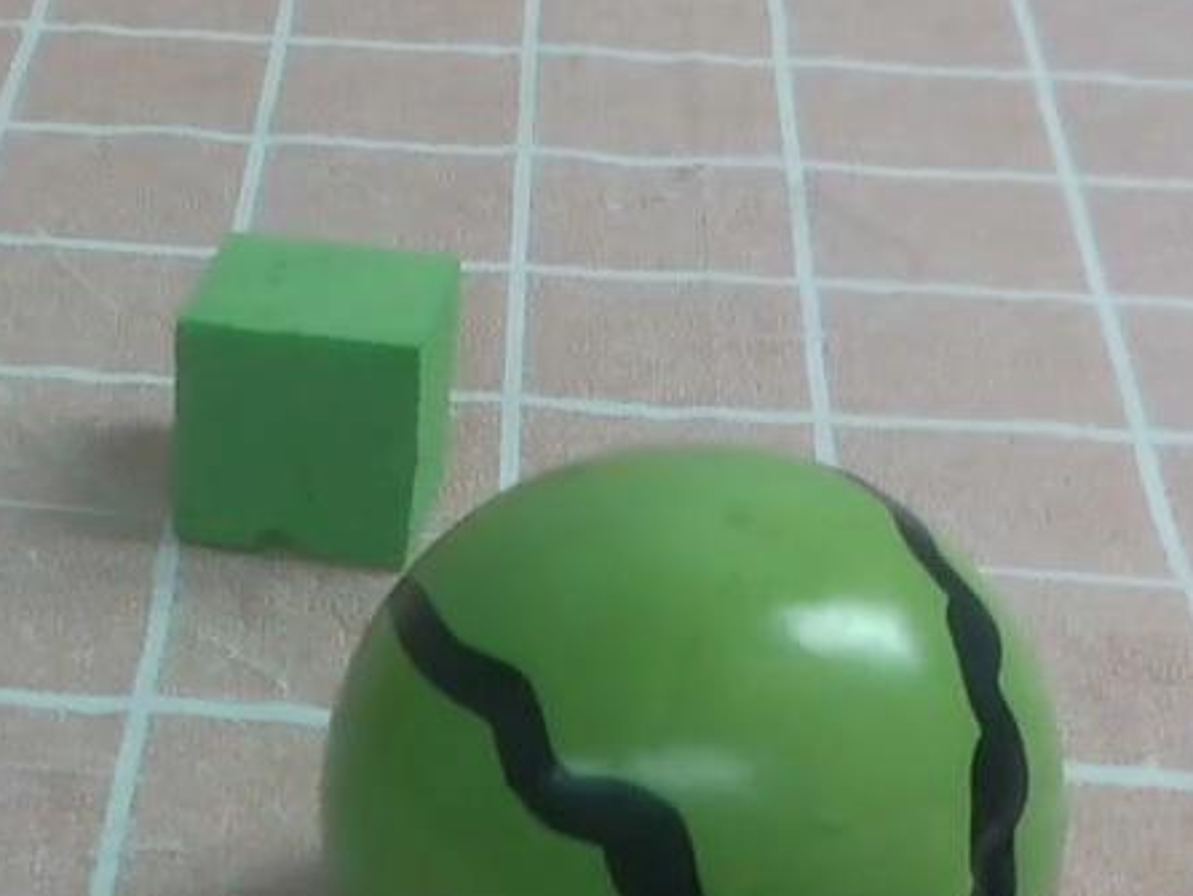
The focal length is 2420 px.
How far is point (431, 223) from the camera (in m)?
0.43
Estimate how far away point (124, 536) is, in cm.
36.0
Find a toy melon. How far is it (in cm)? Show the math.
Position in the image: (694, 801)
Opposite edges: (324, 829), (1062, 839)
Size in pixels = sqrt((1062 - 324)**2 + (839 - 829)**2) = 738 px
Physical size ~ 7.3 cm
Depth = focal length * physical size / size in pixels = 2420 * 7.3 / 738 = 23.9 cm
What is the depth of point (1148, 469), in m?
0.37
